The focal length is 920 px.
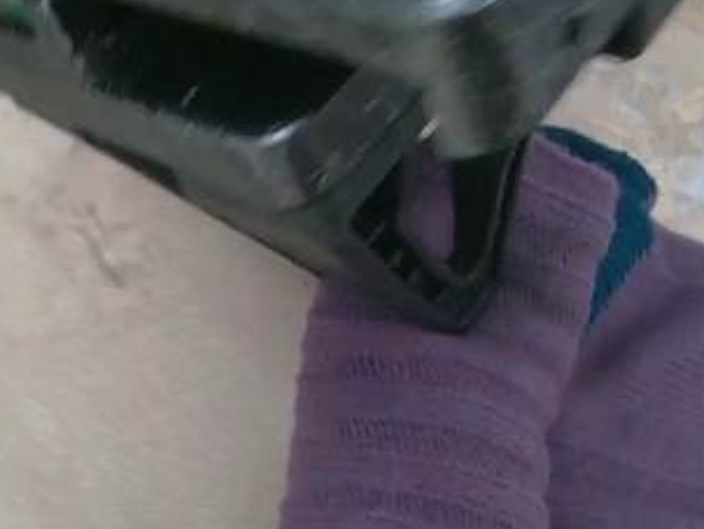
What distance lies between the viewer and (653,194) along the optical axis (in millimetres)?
199

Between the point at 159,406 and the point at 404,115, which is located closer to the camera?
the point at 404,115

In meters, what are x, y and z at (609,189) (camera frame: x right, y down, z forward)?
(0.047, -0.013, 0.175)

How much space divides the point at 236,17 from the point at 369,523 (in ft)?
0.318

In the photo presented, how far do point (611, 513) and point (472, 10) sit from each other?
5.66 inches

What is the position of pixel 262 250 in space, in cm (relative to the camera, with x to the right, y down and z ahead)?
(-1.8, -0.3, 18.3)

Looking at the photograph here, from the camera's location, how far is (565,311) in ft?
0.551

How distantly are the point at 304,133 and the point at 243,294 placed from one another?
0.100 m

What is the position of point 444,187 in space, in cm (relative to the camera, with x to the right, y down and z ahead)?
(1.4, -1.2, 14.9)

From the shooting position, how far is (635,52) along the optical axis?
0.254 feet

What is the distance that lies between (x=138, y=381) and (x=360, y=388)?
43 mm

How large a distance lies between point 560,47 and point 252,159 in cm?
3.0

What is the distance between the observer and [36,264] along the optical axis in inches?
6.68

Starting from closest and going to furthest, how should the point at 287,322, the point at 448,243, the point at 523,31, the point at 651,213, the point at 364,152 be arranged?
the point at 523,31 → the point at 364,152 → the point at 448,243 → the point at 287,322 → the point at 651,213

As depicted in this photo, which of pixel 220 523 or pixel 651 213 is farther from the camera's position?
pixel 651 213

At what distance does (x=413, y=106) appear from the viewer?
0.296 ft

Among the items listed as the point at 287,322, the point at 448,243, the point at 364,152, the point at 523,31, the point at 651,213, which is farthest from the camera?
the point at 651,213

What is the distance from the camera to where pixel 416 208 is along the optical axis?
0.145 m

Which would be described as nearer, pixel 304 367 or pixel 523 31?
pixel 523 31

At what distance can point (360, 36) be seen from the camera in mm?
62

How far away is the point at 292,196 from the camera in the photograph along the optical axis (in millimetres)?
86

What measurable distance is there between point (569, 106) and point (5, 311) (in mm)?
131

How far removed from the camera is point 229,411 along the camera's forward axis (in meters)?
0.170
